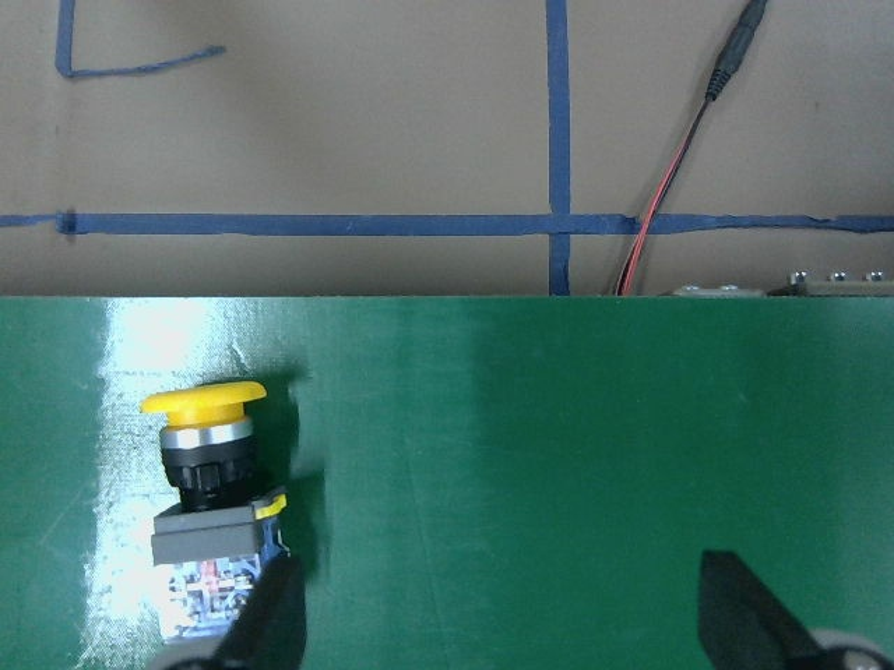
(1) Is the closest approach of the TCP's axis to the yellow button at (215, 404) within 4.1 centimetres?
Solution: nope
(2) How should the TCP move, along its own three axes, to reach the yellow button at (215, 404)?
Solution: left 9.1 centimetres / up 2.9 centimetres / forward 5.9 centimetres
